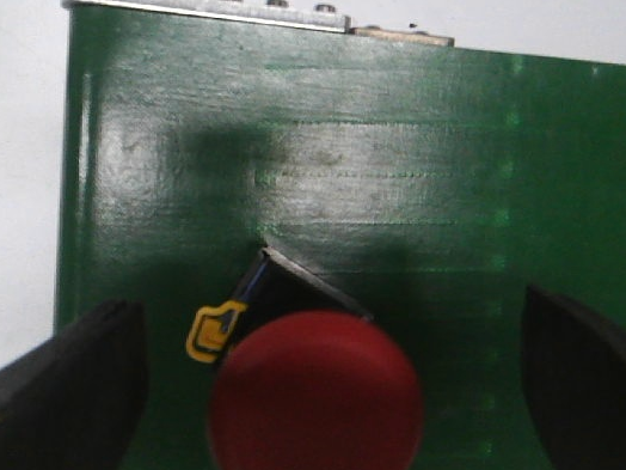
Q: What's the camera's distance to the red button at <317, 408>? A rough figure will do. Tell me briefly.
A: Somewhere near 13 cm.
Q: Work out how far the surface at <382, 101> is from the camera's viewpoint. A rough figure will do. Tell me briefly.
A: Roughly 17 cm.
Q: I'd like to know the distance between the green belt at <367, 156> and the red button at <317, 408>. A rough figure will do. Tell me briefly.
A: Roughly 8 cm.
Q: Find the distance between the surface at <382, 101> and the surface at <10, 414>. A rough figure will do. Tell me briefly.
A: Straight line: 13 cm.
Q: distance camera the surface at <182, 111>
A rough figure will do. Tell me briefly.
A: Somewhere near 17 cm.
Q: Which object has the greater depth, the surface at <551, 34> or the green belt at <367, 156>? Tell me briefly.
A: I think the surface at <551, 34>.
Q: Judge whether the surface at <10, 414> lies more than 3.3 cm away from the camera. Yes or no?
A: Yes.
Q: Which is farther out, the surface at <335, 437> or the surface at <104, 138>? Tell me briefly.
A: That's the surface at <104, 138>.
